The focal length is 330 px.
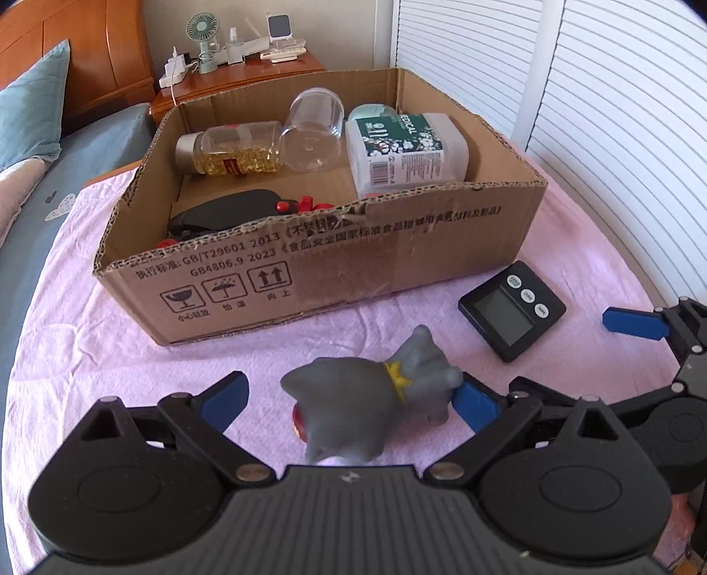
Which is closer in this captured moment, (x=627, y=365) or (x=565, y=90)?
(x=627, y=365)

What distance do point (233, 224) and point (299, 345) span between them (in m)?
0.093

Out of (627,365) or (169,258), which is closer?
(169,258)

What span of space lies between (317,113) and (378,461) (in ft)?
0.872

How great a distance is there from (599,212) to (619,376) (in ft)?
1.228

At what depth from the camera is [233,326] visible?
7.27 inches

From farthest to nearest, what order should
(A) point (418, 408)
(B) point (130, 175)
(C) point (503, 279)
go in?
(B) point (130, 175), (C) point (503, 279), (A) point (418, 408)

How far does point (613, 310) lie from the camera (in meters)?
0.180

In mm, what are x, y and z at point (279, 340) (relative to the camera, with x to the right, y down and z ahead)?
(-41, 25, 189)

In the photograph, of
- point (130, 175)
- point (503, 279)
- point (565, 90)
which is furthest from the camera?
point (565, 90)

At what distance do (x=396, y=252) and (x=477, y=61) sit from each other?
29.43 inches

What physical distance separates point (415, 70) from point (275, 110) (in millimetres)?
861

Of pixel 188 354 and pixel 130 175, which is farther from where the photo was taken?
pixel 130 175

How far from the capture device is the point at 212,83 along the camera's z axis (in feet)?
2.232

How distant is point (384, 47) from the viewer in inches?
38.63

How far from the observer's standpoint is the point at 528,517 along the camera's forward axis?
1.62 inches

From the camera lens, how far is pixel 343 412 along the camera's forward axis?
12.1 cm

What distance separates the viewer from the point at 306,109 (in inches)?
10.12

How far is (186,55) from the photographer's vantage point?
2.457 ft

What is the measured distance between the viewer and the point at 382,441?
0.124 meters

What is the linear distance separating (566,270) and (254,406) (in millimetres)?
243

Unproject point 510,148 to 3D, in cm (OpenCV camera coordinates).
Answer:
(10.6, -9.7, 18.3)

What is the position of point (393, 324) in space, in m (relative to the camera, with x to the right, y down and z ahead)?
(0.026, 0.017, 0.195)
